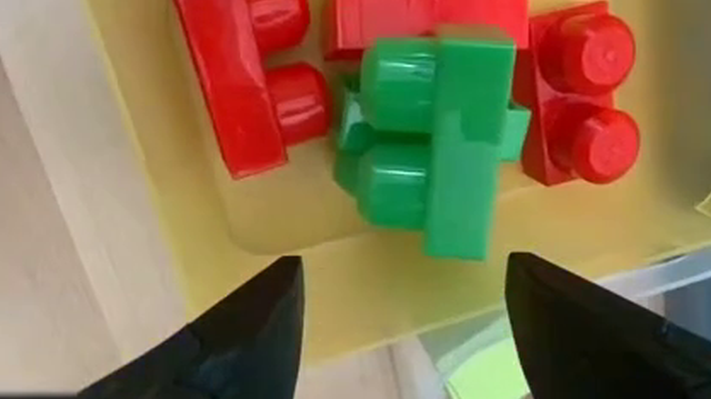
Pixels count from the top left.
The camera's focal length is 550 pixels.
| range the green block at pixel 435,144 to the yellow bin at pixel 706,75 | 10.8 cm |
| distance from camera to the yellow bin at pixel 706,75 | 18.7 cm |
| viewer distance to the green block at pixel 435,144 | 14.9 cm |
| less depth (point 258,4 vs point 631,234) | Point 258,4 |
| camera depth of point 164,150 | 15.9 cm |
